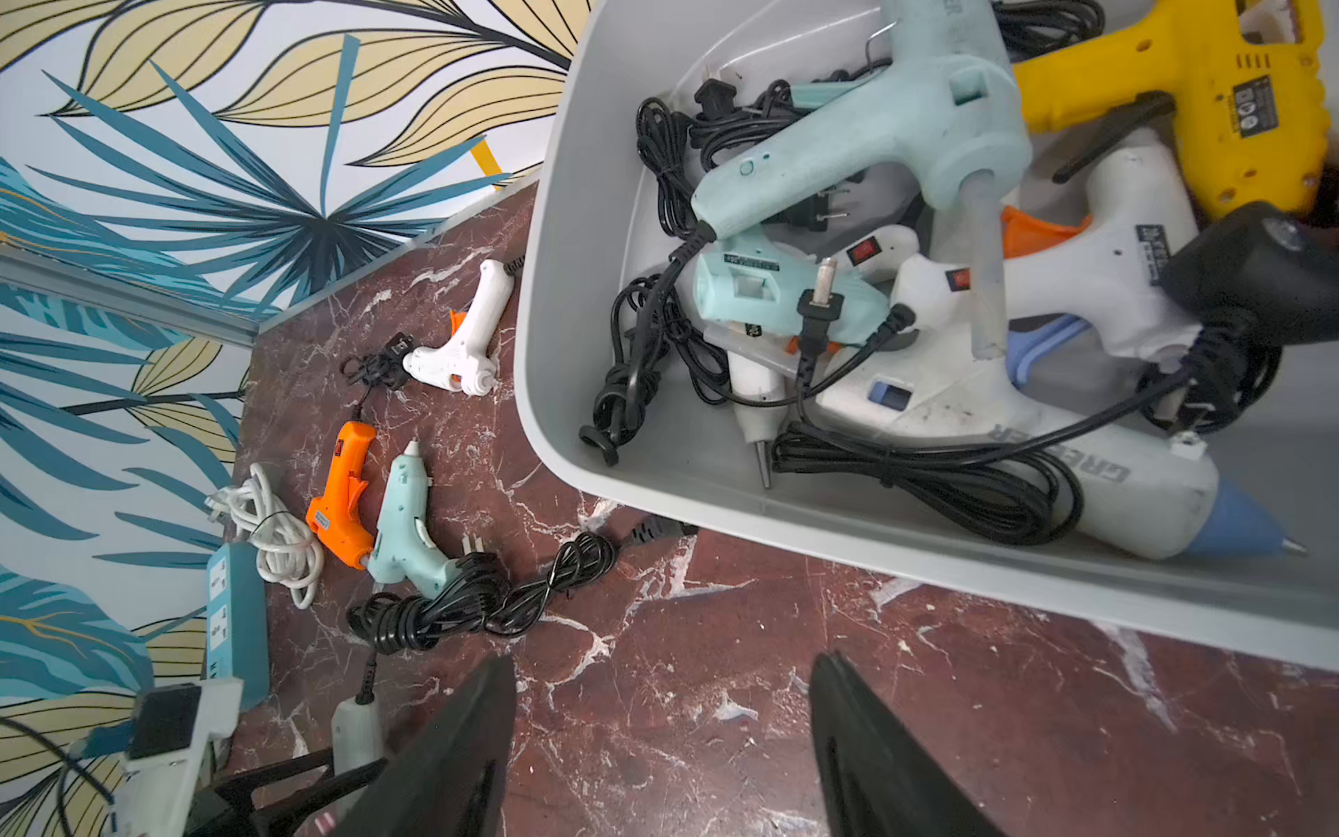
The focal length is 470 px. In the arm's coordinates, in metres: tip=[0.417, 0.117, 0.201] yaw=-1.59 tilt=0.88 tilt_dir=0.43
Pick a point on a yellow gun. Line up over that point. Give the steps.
Yellow gun: at (1201, 71)
Spot straight below the gripper: (821, 611)
Error right in the picture ≈ 0.171 m
Error up in the picture ≈ 0.195 m
Picture right, in the arm's axes = (cos(yaw), sin(yaw)) = (cos(-1.59), sin(-1.59)) = (-0.019, -1.000)
Picture up, in the arm's axes = (-sin(yaw), cos(yaw)) = (1.000, -0.019)
Move = error right × picture right + error up × picture up = 0.171 × (-0.019, -1.000) + 0.195 × (1.000, -0.019) = (0.192, -0.175) m
Goal = tip + move = (0.417, 0.117) + (0.192, -0.175) = (0.609, -0.058) m
Distance to move = √(0.192² + (-0.175)²) = 0.260 m
Lined up already (within 0.02 m)? 0.260 ≥ 0.02, so no
